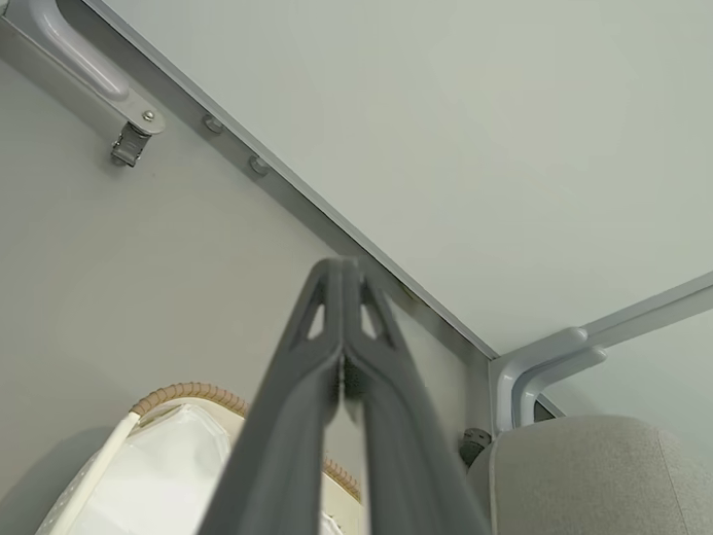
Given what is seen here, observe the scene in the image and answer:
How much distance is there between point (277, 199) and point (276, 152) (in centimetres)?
10.7

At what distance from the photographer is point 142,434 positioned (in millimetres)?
396

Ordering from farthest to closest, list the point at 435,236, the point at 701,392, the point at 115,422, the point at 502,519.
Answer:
1. the point at 701,392
2. the point at 435,236
3. the point at 502,519
4. the point at 115,422

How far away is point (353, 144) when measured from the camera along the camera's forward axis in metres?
0.708

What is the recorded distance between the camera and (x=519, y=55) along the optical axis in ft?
1.956

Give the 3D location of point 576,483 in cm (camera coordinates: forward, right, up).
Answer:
(61.7, 26.2, -25.6)

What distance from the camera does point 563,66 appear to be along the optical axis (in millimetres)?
598

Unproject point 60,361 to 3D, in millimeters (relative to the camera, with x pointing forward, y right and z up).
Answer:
(476, -289, -92)

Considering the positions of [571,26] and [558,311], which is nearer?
[571,26]

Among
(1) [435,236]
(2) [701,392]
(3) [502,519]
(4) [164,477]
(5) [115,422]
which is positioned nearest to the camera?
(4) [164,477]

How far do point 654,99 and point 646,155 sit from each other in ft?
0.256

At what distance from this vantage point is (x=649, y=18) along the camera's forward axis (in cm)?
54.9

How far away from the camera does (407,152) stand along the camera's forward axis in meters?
0.705

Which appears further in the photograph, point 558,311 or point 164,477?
point 558,311

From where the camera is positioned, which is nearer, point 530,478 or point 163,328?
point 163,328

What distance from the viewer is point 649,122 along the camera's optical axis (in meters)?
0.629

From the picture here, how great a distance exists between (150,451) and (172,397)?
65 millimetres

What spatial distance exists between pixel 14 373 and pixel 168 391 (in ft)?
0.591

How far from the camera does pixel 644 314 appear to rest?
846 millimetres

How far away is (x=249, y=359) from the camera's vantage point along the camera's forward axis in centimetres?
64.1

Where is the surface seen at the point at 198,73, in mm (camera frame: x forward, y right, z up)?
(667, -216, 267)

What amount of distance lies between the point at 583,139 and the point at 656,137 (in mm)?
86

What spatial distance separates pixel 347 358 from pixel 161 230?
0.606 meters
